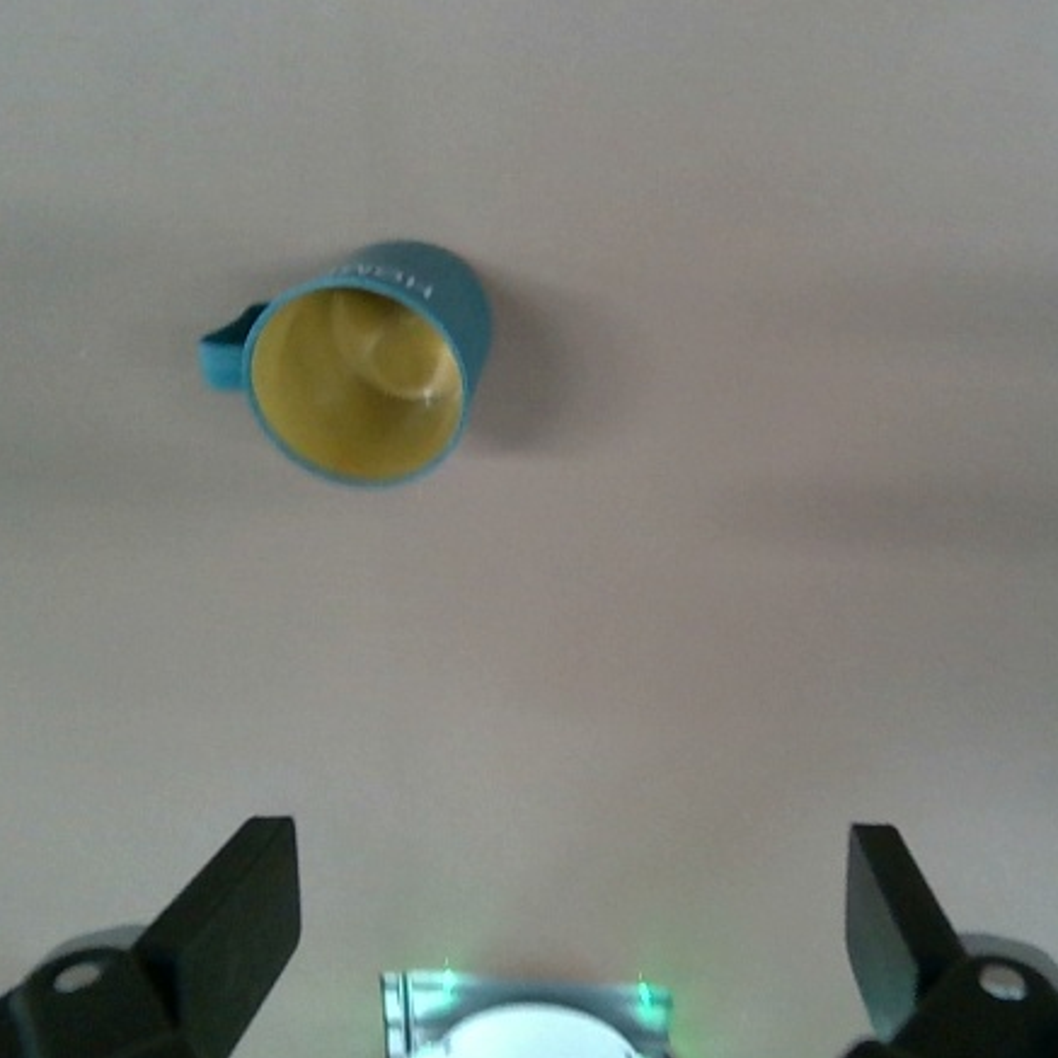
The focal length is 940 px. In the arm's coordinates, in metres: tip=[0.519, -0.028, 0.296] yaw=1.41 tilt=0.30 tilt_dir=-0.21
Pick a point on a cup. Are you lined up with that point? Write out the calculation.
Cup: pixel (359, 364)
Spot straight below the gripper: (622, 368)
Offset right in the picture ≈ -0.124 m
Offset up in the picture ≈ 0.002 m
Picture right, in the arm's axes = (cos(yaw), sin(yaw)) = (cos(1.41), sin(1.41)) = (0.160, 0.987)
Picture up, in the arm's axes = (-sin(yaw), cos(yaw)) = (-0.987, 0.160)
Move = offset right * picture right + offset up * picture up = -0.124 * (0.160, 0.987) + 0.002 * (-0.987, 0.160) = (-0.022, -0.122) m
Target = tip + move = (0.519, -0.028) + (-0.022, -0.122) = (0.497, -0.150) m
Distance to move = sqrt((-0.022)^2 + (-0.122)^2) = 0.124 m
Lined up (within 0.02 m)? 0.124 >= 0.02, so no
